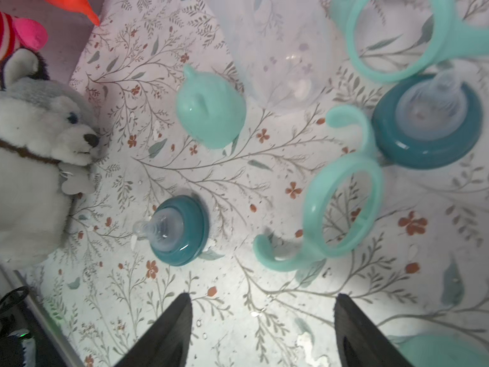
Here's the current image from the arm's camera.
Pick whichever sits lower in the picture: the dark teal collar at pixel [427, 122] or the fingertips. The fingertips are lower in the picture.
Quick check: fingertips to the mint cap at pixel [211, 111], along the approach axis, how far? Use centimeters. 14.2 cm forward.
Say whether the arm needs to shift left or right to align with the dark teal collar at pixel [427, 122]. I'm going with right.
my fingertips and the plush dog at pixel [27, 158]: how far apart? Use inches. Around 13.5 in, I'd say.
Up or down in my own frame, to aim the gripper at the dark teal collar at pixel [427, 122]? Move up.
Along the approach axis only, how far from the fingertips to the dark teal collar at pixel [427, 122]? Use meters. I'd say 0.083 m.
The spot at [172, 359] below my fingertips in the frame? Yes.
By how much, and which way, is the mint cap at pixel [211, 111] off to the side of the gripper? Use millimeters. Looks like 50 mm to the left.
